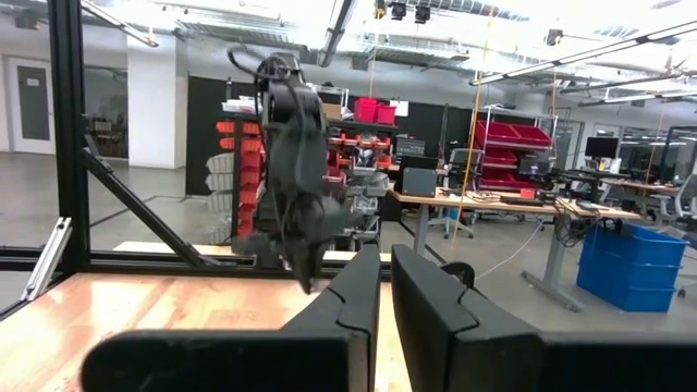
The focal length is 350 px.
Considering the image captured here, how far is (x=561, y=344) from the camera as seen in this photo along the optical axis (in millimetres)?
33

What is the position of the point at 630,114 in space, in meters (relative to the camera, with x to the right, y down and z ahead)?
(4.212, -1.246, 5.203)

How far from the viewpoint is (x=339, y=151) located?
235.0 centimetres

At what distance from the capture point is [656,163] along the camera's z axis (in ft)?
15.87

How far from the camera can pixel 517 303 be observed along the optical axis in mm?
2648

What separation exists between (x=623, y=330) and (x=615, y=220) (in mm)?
833

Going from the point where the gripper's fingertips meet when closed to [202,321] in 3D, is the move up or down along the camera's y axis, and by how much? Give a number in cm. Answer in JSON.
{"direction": "down", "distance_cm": 17.5}

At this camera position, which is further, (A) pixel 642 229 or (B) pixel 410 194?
(A) pixel 642 229

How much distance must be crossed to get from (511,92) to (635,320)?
3778mm

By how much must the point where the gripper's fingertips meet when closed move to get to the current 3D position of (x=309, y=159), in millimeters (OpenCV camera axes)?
(-55, -60, 276)

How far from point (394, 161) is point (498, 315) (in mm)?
2805

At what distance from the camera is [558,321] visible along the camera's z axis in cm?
241.7

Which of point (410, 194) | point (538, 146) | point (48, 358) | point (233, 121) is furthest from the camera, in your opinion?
point (538, 146)

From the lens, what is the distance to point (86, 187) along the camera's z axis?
0.65 metres

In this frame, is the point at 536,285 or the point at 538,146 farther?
the point at 538,146

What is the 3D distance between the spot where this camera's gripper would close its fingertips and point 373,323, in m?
0.05

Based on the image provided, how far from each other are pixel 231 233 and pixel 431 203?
155.2 cm

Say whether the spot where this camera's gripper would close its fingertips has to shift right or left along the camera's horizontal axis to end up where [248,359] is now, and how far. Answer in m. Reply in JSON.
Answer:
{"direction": "left", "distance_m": 0.020}

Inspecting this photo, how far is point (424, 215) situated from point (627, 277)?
160.4cm

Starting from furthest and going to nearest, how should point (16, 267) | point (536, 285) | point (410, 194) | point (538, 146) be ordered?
point (538, 146) → point (536, 285) → point (410, 194) → point (16, 267)

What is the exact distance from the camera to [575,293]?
9.622ft

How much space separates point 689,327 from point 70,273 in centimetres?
358.8

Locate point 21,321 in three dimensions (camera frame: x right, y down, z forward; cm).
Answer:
(-47.6, 17.9, 50.1)

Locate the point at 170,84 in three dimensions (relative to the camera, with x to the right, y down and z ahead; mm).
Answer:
(-2636, -1663, 5098)

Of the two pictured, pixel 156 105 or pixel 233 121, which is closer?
pixel 233 121

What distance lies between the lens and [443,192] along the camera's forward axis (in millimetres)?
2687

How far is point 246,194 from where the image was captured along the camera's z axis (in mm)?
2697
